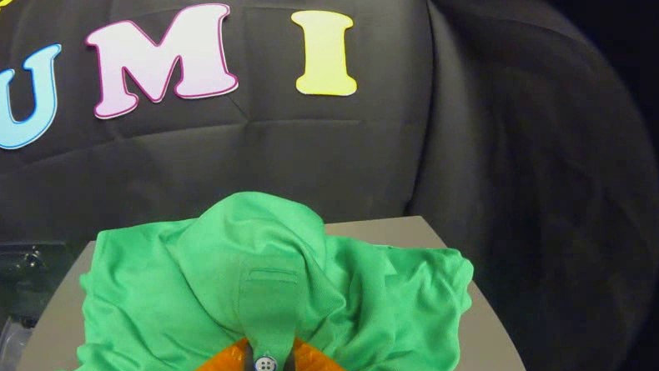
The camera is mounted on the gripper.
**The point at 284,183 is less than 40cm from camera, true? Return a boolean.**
false

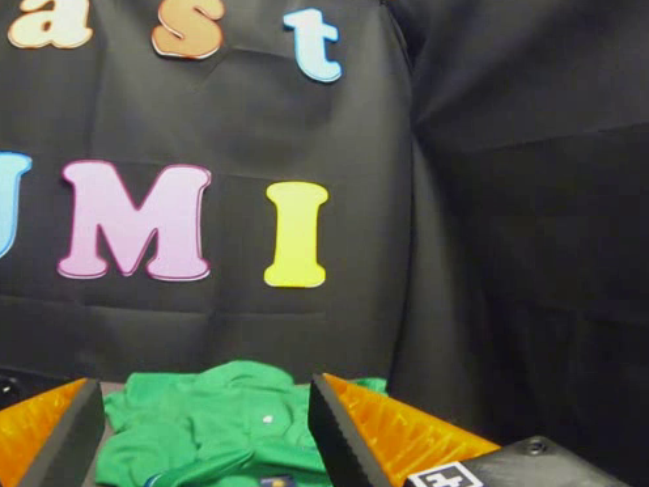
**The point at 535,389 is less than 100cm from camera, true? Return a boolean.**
true

